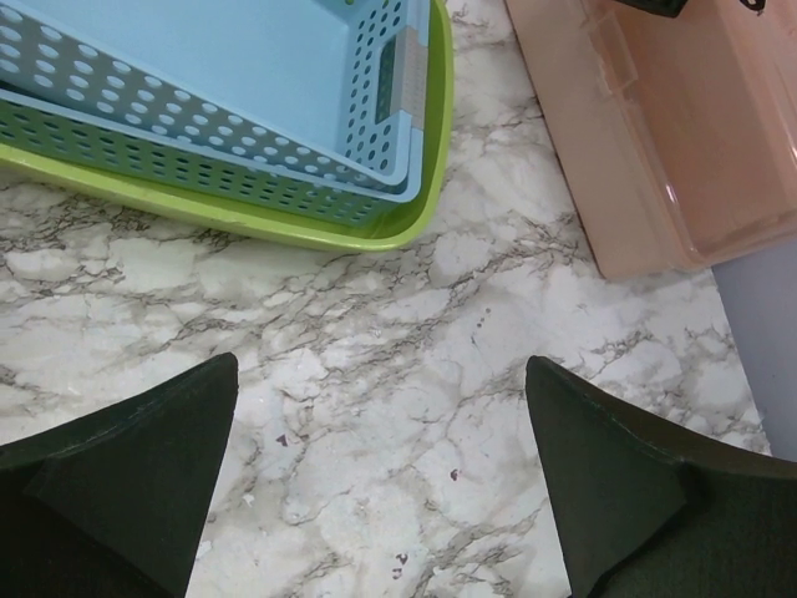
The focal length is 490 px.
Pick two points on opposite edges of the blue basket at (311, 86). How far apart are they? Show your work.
True size ≈ 24.6 cm
Edge pixels: (42, 97), (424, 97)
Apparent size = 424 − 42 = 382 px
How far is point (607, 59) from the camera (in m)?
0.466
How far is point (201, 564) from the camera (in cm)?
32.9
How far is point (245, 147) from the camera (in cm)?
30.7
